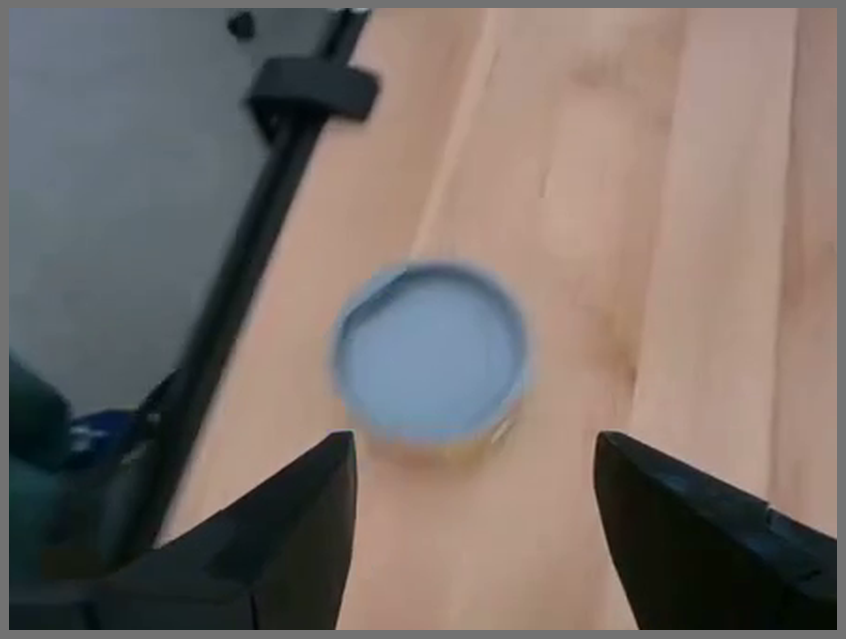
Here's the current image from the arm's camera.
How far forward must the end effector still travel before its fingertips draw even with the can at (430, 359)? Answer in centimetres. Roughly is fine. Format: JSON {"answer_cm": 11}
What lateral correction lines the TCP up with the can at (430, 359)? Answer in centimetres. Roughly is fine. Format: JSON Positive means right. {"right_cm": -1}
